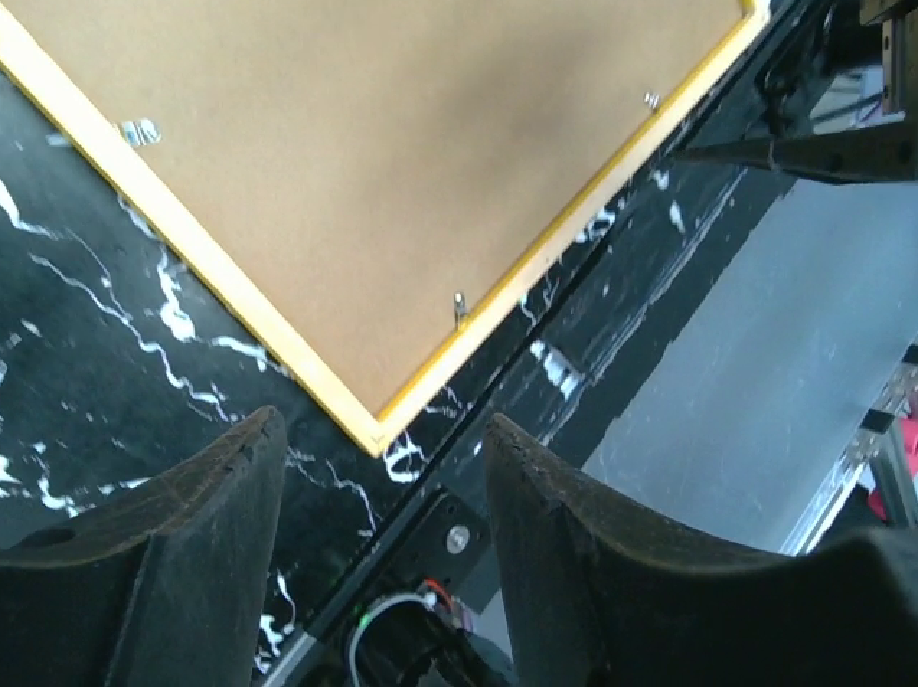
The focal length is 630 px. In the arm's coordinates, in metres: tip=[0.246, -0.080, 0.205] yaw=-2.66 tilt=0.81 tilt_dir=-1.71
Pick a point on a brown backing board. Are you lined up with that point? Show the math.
Brown backing board: at (391, 128)
Where the gripper would land if lowered vertically: (183, 302)
Gap right in the picture ≈ 0.112 m
Gap up in the picture ≈ 0.086 m
Picture right, in the arm's axes = (cos(yaw), sin(yaw)) = (cos(-2.66), sin(-2.66)) = (-0.886, -0.463)
Picture up, in the arm's axes = (-sin(yaw), cos(yaw)) = (0.463, -0.886)
Move = gap right × picture right + gap up × picture up = 0.112 × (-0.886, -0.463) + 0.086 × (0.463, -0.886) = (-0.059, -0.128) m
Target = tip + move = (0.246, -0.080) + (-0.059, -0.128) = (0.187, -0.208) m
Length of the move = √((-0.059)² + (-0.128)²) = 0.141 m
Lined up (within 0.02 m)? 0.141 ≥ 0.02, so no
